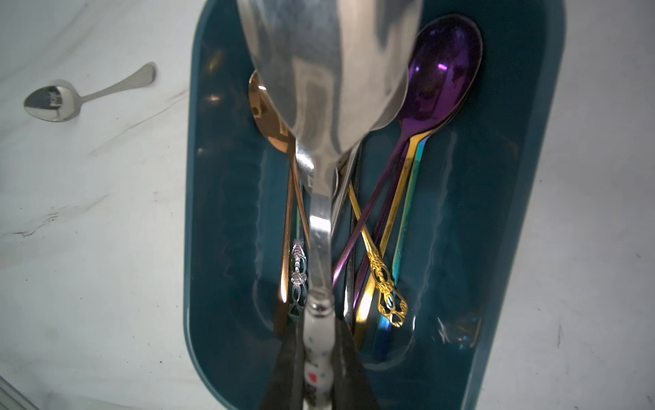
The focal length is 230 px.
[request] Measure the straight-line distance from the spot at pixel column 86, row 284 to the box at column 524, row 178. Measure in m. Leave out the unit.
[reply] 0.433
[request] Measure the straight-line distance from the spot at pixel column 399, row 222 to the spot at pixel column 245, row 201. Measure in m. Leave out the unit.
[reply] 0.114
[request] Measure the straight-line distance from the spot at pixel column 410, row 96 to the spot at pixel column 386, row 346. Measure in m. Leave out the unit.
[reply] 0.162
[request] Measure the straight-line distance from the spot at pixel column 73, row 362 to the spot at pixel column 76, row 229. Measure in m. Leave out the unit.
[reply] 0.181
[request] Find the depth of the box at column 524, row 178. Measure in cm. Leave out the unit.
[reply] 8.8
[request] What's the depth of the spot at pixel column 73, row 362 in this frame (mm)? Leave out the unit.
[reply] 313
